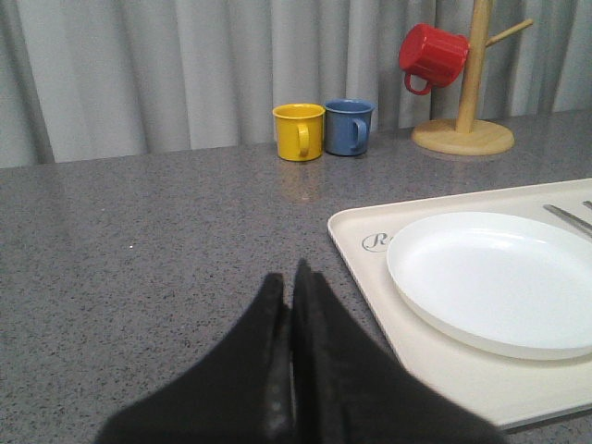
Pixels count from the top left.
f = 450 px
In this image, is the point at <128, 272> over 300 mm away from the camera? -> yes
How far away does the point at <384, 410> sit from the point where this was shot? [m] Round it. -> Looks like 0.06 m.
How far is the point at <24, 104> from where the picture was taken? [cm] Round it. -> Roughly 65 cm.
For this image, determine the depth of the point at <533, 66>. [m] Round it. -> Its depth is about 0.79 m.
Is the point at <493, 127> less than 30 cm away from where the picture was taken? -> no
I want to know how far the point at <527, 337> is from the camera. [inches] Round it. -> That's 13 in.
